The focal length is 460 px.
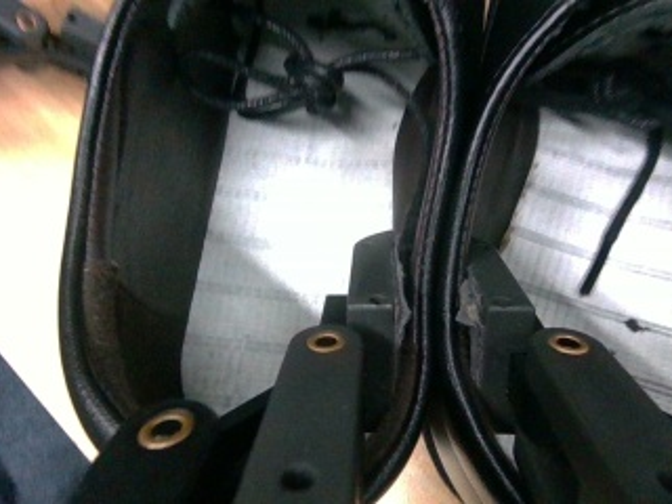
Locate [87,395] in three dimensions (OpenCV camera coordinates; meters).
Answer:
(-0.049, 0.028, 0.094)

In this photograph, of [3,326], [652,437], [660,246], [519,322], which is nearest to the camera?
[652,437]

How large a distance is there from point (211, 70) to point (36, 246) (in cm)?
10.8

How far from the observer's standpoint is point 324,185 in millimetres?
176

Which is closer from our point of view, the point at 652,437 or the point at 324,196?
the point at 652,437

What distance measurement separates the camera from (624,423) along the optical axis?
0.05 m

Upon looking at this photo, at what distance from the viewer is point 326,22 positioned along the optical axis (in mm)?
168

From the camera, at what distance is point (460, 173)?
0.287ft

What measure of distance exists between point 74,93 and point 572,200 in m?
0.22

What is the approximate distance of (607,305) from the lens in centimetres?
15.1

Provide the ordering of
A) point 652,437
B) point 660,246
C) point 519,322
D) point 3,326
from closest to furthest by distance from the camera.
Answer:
point 652,437 → point 519,322 → point 660,246 → point 3,326

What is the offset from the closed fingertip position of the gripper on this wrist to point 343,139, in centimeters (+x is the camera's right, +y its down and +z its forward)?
(-1.5, -5.0, 6.4)

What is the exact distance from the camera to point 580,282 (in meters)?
0.15

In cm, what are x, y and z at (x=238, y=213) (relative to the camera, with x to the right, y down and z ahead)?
(-3.7, -1.5, 17.9)

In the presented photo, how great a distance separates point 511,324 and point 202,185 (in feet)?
0.43

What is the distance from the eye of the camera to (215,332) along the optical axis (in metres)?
0.17

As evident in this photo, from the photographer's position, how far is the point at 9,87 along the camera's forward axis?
0.22 meters

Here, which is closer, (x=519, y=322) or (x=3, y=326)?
(x=519, y=322)

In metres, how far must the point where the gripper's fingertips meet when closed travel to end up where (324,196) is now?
0.07

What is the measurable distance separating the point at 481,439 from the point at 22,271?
0.20 meters

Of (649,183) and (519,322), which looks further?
(649,183)

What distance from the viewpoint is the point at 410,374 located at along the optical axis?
82mm

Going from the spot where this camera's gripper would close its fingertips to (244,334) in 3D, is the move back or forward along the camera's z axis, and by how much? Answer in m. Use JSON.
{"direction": "forward", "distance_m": 0.057}

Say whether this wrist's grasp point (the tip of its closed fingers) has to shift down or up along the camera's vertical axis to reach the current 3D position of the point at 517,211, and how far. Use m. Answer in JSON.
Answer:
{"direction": "up", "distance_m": 0.022}

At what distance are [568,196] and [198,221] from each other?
13.7 centimetres

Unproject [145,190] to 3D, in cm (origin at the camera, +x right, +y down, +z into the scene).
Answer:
(-5.6, -1.8, 14.0)

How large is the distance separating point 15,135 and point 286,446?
8.87 inches
